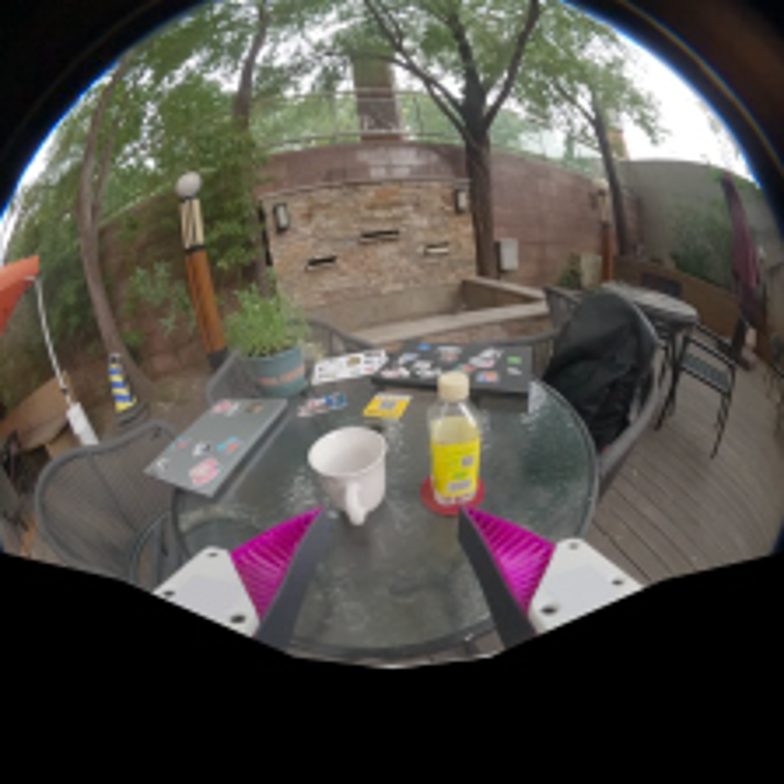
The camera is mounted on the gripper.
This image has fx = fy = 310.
Prompt: If a printed copy of the photo were rotated by 180 degrees twice, where would the potted plant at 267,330 be, right or left?
Response: Left

Prompt: Which horizontal direction in the camera image points from the potted plant toward the small bottle at 453,421: right or left?
Response: Right

Prompt: If the potted plant were picked up and set down right beside the small bottle at 453,421, would it have moved mostly away from the camera or toward the camera?
Response: Toward the camera

Prompt: If this image loads line by line from the top down, which of the white mug or the potted plant appears on screen first?
Response: The potted plant

